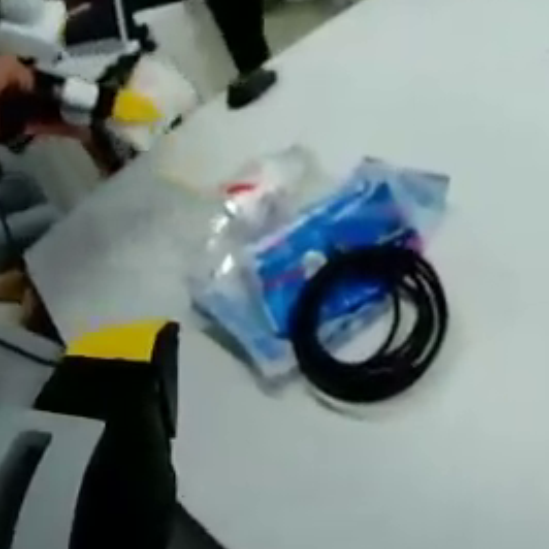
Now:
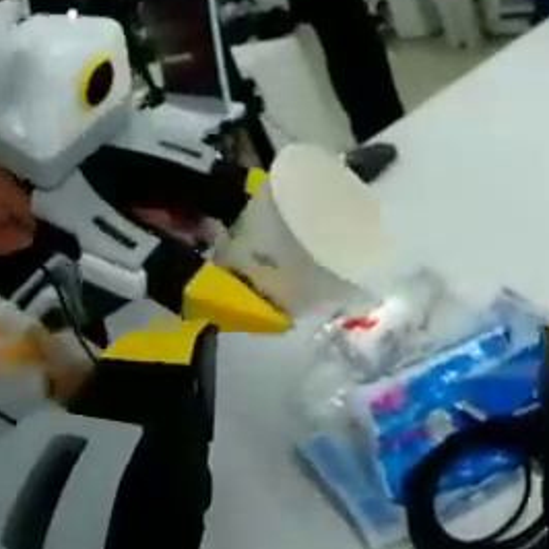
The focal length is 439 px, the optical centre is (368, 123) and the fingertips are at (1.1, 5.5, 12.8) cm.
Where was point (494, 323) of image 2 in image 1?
[355, 180]
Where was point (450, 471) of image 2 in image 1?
[328, 303]
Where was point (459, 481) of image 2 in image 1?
[337, 312]
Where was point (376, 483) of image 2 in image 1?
[265, 323]
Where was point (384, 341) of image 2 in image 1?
[263, 201]
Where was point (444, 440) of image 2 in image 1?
[316, 273]
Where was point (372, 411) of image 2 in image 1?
[257, 263]
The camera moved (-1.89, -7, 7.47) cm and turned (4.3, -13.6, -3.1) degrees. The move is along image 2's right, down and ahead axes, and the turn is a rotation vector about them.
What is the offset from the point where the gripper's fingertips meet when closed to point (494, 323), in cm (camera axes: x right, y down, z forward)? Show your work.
Same point in image 1: (355, 180)
Lens distortion: too large to triangulate
Estimated depth ~ 30.4 cm
Right of the camera ~ 9.7 cm
Down from the camera ~ 15.4 cm
Offset = (right, down, depth) - fingertips = (9.7, 15.4, 30.4) - (1.1, 5.5, 12.8) = (8.6, 9.9, 17.6) cm
Would the fingertips close on that exact spot? no
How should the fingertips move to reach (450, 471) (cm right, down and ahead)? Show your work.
Same point in image 1: (328, 303)
Lens distortion: too large to triangulate
Estimated depth ~ 20.7 cm
Right of the camera ~ 5.2 cm
Down from the camera ~ 21.8 cm
Offset = (right, down, depth) - fingertips = (5.2, 21.8, 20.7) - (1.1, 5.5, 12.8) = (4.1, 16.3, 7.9) cm
Would the fingertips close on that exact spot? no
